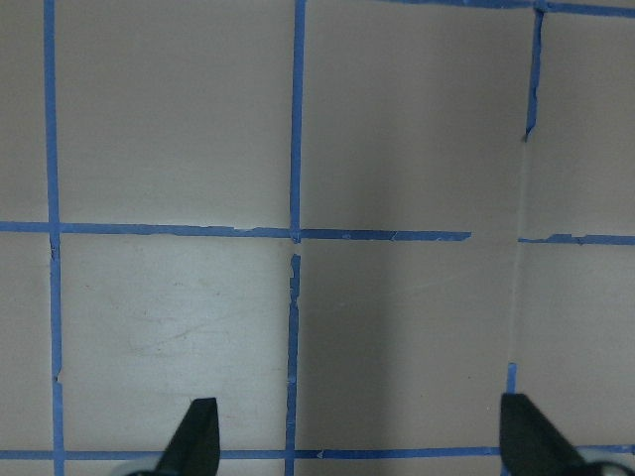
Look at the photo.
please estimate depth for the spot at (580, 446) 20.4 inches
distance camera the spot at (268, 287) 18.7 inches
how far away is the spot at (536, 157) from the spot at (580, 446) 13.0 inches
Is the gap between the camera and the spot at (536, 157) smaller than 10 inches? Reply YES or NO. NO
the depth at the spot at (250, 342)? 18.9 inches
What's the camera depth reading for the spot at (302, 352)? 19.1 inches
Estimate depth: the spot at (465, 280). 19.3 inches
